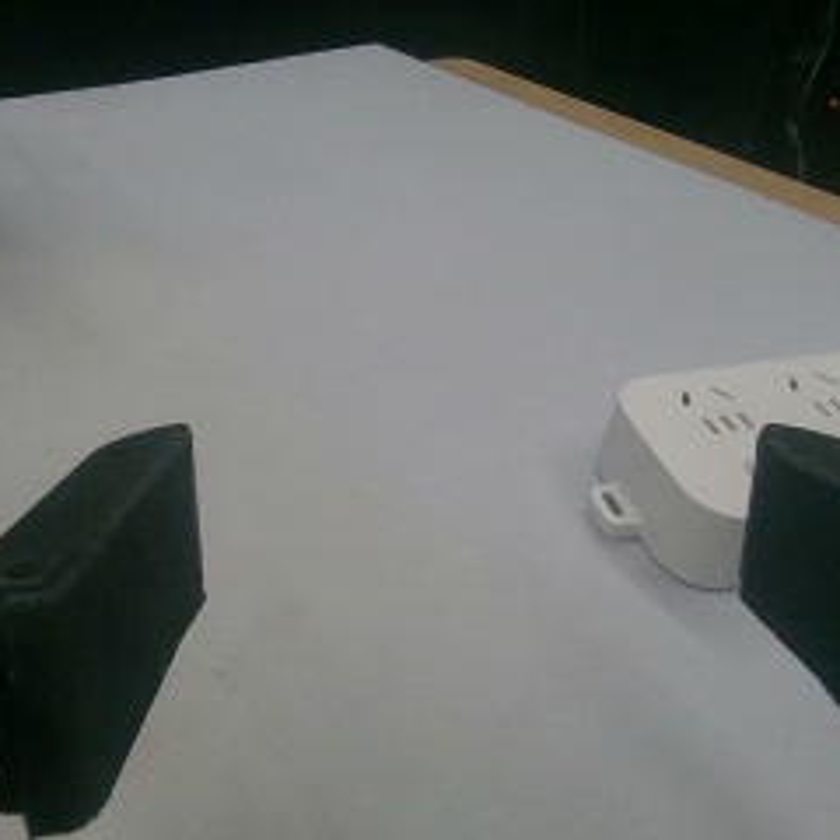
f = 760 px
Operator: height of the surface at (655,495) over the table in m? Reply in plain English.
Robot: It's 0.021 meters up.
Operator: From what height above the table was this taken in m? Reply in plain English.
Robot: The camera is at 0.178 meters.
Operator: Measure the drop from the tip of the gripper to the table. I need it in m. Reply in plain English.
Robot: I'd estimate 0.101 meters.
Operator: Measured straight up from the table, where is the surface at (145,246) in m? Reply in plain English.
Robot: Its height is 0.000 meters.
